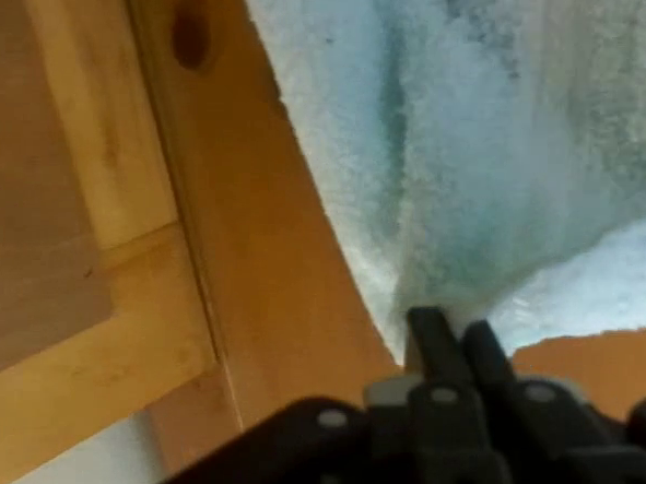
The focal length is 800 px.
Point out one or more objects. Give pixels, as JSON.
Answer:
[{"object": "towel", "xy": [532, 175]}]

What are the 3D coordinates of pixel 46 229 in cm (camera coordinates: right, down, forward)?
(-10.6, -0.5, 30.6)

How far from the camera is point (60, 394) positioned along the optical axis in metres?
0.320

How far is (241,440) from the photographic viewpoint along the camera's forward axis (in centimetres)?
11.3

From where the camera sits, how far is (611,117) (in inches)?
7.15

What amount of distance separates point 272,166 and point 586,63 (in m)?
0.142

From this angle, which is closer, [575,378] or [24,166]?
[575,378]

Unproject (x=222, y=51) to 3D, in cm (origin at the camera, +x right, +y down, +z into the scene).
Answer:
(-3.7, -7.0, 29.6)

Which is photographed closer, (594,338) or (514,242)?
(514,242)

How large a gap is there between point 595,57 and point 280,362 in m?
0.204

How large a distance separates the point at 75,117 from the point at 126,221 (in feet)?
0.154

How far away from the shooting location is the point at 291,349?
336 millimetres

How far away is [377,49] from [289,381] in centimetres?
19.1

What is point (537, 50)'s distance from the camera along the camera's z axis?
18.6 cm

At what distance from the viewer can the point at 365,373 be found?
31.0cm

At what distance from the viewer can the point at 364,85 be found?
7.44 inches

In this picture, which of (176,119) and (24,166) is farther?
(176,119)

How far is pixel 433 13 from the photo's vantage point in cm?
19.0
